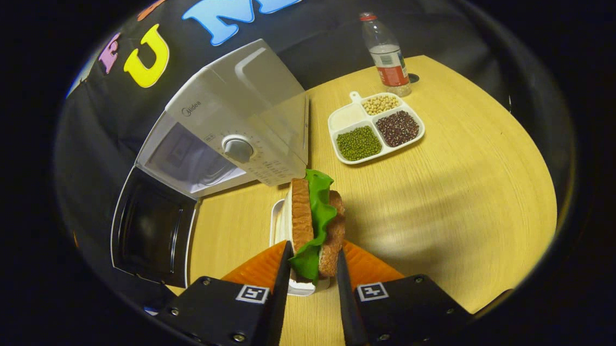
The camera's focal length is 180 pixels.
Q: Could you work out the distance between the white box-shaped microwave oven at pixel (233, 126) and the surface at (293, 260)? Round it. Reply in plain English.
A: The Euclidean distance from the white box-shaped microwave oven at pixel (233, 126) to the surface at (293, 260) measures 0.17 m.
Q: Check whether the surface at (291, 163) lies at a greater depth than the surface at (428, 259).
A: yes
Q: Can you tell how far the light wooden table at pixel (450, 197) is from the camera? Round it. Reply in plain English.
A: The scene depth at the light wooden table at pixel (450, 197) is 0.16 m.
Q: Checking: how far is the light wooden table at pixel (450, 197) from the surface at (211, 104)? Round it. Reply in plain English.
A: The 3D distance between the light wooden table at pixel (450, 197) and the surface at (211, 104) comes to 0.30 m.
Q: What's the range from the camera to the white box-shaped microwave oven at pixel (233, 126)? Round it. Reply in plain English.
A: Looking through the camera, the white box-shaped microwave oven at pixel (233, 126) is about 0.18 m away.
Q: Which is nearest the camera out of the surface at (389, 281) and the surface at (211, 104)? Reply in plain English.
A: Between the surface at (389, 281) and the surface at (211, 104), the one that comes first in depth is the surface at (389, 281).
Q: Of the surface at (293, 260) and the surface at (426, 67), which has the smaller depth? Reply in plain English.
A: Between the surface at (293, 260) and the surface at (426, 67), the lens is nearest to the surface at (293, 260).
